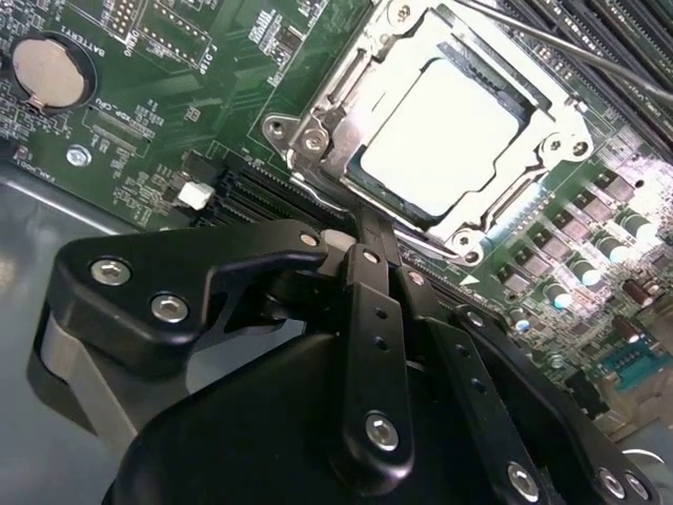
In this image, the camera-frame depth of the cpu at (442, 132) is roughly 139 millimetres.
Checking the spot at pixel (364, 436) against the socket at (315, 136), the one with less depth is the spot at pixel (364, 436).
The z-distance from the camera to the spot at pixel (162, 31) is 127 millimetres.
